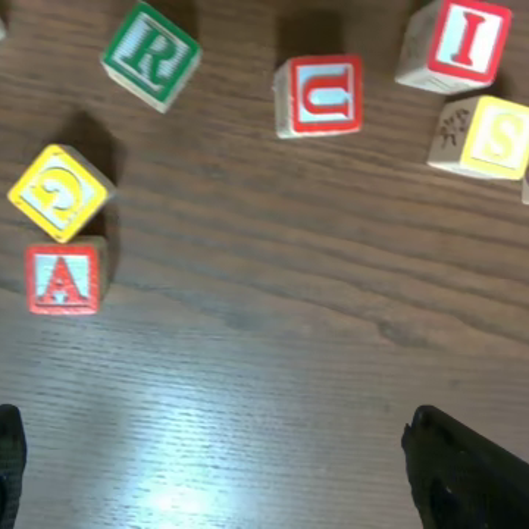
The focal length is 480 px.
If the arm must stay on the far side of the plain yellow-faced cube at (x=488, y=125) from the yellow block at (x=59, y=193), which side of the plain yellow-faced cube at (x=488, y=125) should it be on, right or left?
a: right b: left
a
Would pulling the yellow block at (x=59, y=193) to the right bring it closer to the centre of the photo?
a: no b: yes
b
